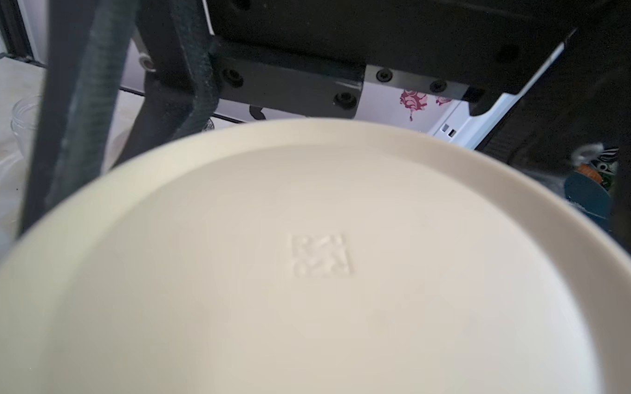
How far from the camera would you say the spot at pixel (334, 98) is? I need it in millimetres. Around 102mm
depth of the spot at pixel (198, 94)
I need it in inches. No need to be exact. Around 4in
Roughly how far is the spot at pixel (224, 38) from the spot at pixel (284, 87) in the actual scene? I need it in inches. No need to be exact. Around 1in
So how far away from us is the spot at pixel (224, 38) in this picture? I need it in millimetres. Around 96mm
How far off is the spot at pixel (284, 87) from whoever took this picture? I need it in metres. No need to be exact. Around 0.10m
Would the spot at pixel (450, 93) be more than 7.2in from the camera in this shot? No
